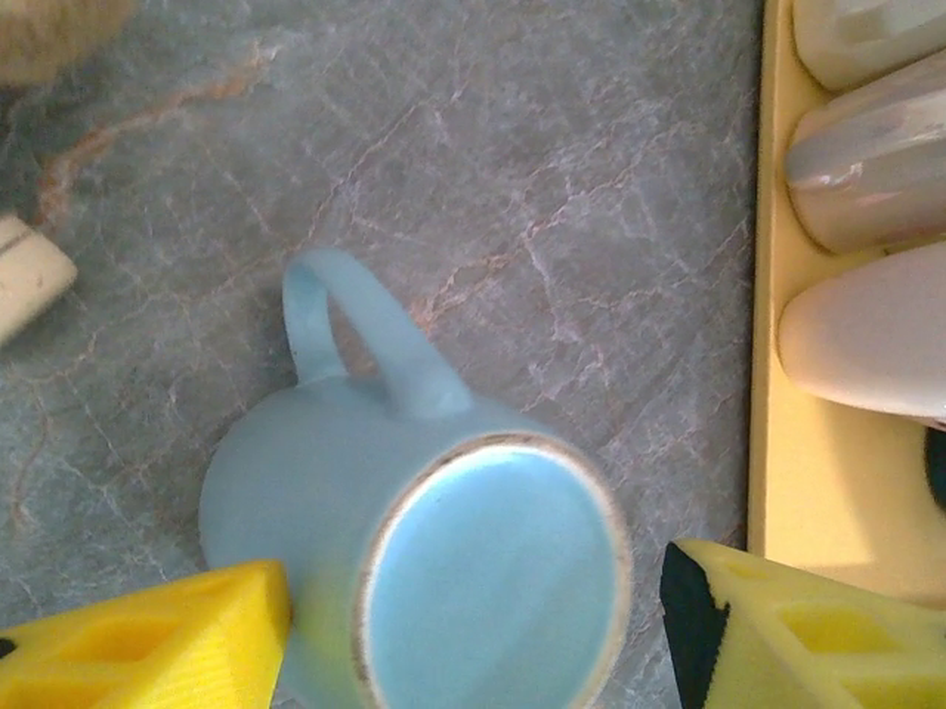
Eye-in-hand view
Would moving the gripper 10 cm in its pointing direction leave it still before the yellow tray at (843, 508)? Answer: Yes.
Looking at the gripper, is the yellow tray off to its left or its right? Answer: Right.
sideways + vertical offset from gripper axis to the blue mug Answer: Left 0.4 cm, then up 0.4 cm.
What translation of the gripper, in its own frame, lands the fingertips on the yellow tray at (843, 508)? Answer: Right 20.6 cm, then down 14.5 cm, then forward 18.6 cm.
